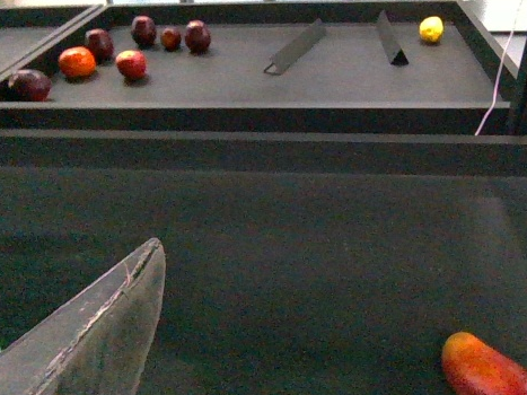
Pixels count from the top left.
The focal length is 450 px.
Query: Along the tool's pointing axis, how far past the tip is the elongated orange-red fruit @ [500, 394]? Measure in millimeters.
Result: 181 millimeters.
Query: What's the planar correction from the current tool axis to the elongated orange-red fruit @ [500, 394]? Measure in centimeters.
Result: Right 17.3 centimeters; down 34.1 centimeters.
